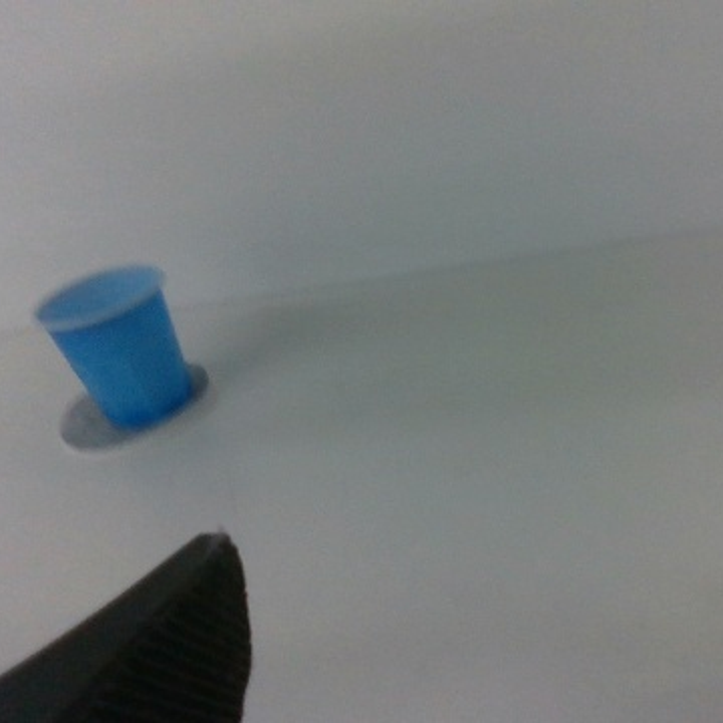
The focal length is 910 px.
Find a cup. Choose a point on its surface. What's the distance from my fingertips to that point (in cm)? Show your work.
Where the fingertips would meet: at (516, 611), depth ≈ 11.9 cm
Cup: at (149, 388), depth ≈ 52.7 cm
Ahead = object depth − fingertip depth = 52.7 − 11.9 = 40.8 cm
Right of the fingertips ≈ -18.7 cm
Down from the fingertips ≈ -1.9 cm
Distance = √(ahead² + right² + down²) = √(40.8² + (-18.7)² + (-1.9)²) = 44.9 cm
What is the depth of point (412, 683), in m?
0.332
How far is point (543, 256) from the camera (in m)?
0.645
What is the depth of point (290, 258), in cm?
65.6
